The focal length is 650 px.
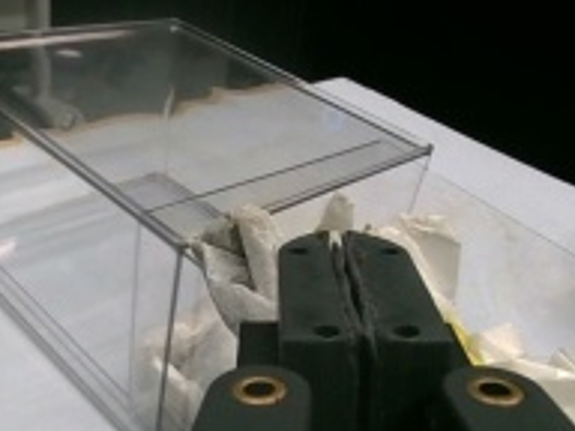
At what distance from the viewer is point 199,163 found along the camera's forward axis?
16.32 inches

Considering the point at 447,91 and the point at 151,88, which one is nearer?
the point at 151,88

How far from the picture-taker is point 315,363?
0.079 metres

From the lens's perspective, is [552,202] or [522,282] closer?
[522,282]

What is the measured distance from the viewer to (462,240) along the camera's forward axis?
30.1 cm

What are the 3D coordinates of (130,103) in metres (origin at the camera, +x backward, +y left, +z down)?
(-0.392, 0.095, -0.067)

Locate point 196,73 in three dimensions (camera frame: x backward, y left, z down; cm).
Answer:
(-39.4, 5.5, -8.5)

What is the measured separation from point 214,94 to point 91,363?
0.607 ft

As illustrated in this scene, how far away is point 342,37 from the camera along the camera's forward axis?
1.296 m

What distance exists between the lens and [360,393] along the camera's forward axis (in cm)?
8.2

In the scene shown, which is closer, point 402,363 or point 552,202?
point 402,363

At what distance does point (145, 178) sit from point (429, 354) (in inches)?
14.82

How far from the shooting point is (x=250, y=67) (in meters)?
0.365

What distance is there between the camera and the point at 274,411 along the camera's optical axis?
67 mm

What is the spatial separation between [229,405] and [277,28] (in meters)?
1.443

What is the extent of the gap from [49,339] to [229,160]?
156 mm

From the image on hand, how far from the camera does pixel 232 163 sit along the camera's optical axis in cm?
39.4
